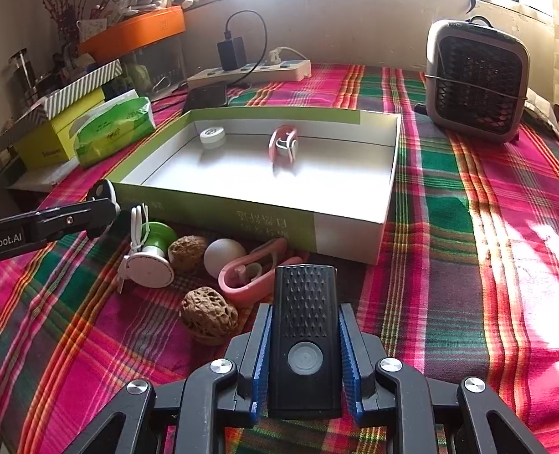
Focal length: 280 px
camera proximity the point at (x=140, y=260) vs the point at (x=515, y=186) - The point at (x=140, y=260).
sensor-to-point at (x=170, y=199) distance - 19cm.
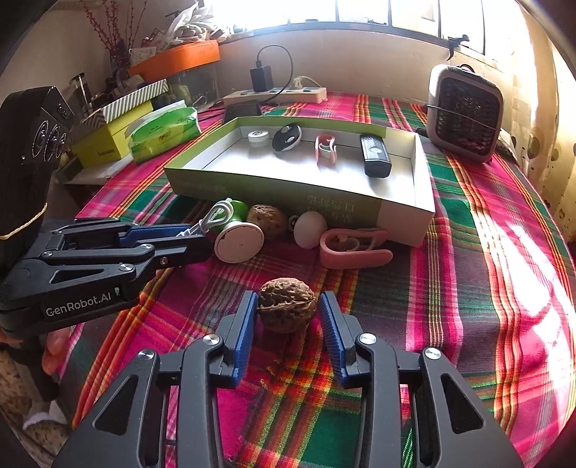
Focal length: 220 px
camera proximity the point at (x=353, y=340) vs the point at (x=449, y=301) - The point at (x=353, y=340).
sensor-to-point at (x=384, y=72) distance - 42cm.
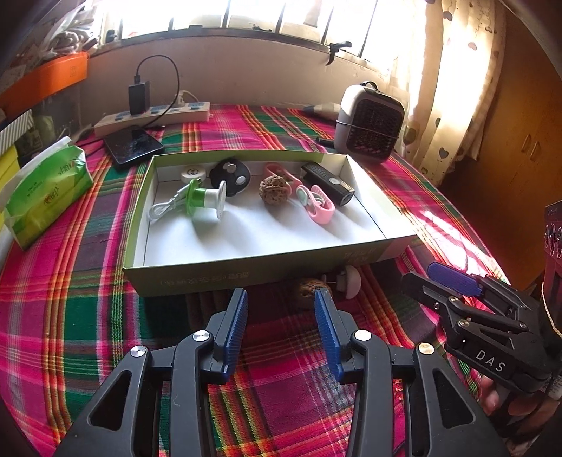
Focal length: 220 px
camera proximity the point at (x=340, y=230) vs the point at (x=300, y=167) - The point at (x=340, y=230).
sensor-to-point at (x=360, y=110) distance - 28cm.
